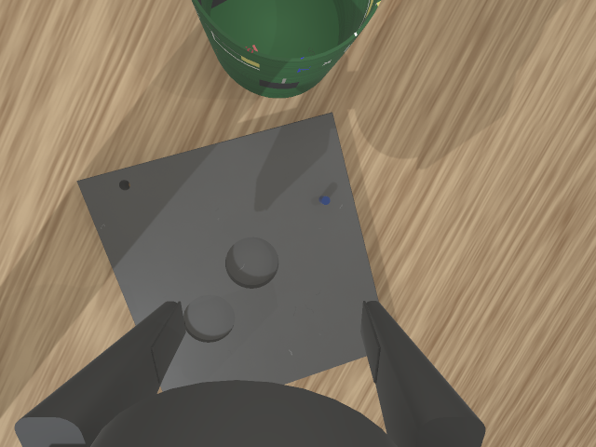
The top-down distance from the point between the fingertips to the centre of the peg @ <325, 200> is 2.4 in.
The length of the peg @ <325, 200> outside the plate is 0.3 in.
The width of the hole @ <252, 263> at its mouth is 1.3 in.
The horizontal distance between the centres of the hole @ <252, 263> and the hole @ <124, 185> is 3.5 in.
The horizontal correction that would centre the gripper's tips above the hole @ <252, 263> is 0.5 in.
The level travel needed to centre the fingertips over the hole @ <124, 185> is 4.0 in.
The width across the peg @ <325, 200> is 0.2 in.
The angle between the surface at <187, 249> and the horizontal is 0°.
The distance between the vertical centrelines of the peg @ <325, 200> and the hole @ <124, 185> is 4.7 in.
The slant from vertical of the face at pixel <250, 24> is 90°.
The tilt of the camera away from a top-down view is 11°.
